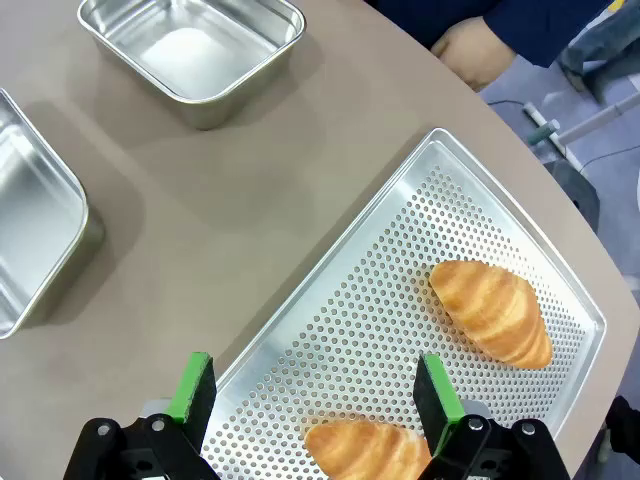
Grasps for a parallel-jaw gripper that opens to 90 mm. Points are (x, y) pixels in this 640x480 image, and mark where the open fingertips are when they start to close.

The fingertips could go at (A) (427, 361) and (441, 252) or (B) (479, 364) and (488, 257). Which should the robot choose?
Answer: B

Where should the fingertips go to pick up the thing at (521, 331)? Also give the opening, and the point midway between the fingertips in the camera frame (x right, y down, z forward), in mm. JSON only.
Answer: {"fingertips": [[495, 262], [495, 370]], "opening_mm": 90, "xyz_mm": [145, 57, 270]}

